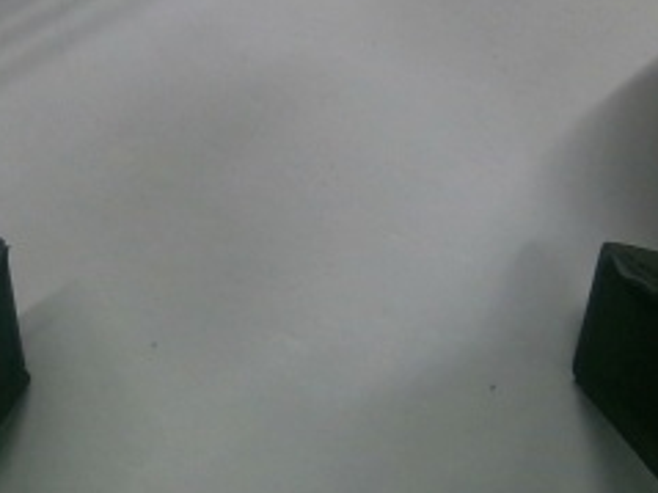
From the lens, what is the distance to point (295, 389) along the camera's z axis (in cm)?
9.8

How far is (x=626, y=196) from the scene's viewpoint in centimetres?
12.2

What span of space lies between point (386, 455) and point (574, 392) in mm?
34

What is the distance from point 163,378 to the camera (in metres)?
0.096

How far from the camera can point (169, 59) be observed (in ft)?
0.410

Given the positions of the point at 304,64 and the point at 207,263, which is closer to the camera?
the point at 207,263

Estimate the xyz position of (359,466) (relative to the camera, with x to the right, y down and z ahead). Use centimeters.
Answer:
(0.5, 3.5, 9.4)

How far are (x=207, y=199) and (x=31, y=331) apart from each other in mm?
39

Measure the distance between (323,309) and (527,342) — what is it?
3.5 cm

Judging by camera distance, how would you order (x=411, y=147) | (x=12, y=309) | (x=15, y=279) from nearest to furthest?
(x=12, y=309)
(x=15, y=279)
(x=411, y=147)

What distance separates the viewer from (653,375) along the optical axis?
0.079m

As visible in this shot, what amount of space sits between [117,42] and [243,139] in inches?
1.44

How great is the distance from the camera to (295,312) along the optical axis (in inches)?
4.09

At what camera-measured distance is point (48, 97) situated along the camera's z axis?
11.7cm

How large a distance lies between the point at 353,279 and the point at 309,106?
39 millimetres

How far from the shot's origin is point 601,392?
0.089 meters

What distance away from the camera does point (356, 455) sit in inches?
3.74

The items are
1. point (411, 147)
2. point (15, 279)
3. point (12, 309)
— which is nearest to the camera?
point (12, 309)

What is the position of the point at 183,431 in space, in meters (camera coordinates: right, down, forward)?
(-0.024, 0.030, 0.093)

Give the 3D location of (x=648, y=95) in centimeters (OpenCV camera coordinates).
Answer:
(6.6, -3.1, 13.4)

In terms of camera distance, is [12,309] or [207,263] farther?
[207,263]

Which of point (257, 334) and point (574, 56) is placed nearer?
point (257, 334)

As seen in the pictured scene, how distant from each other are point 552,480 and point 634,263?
38 mm
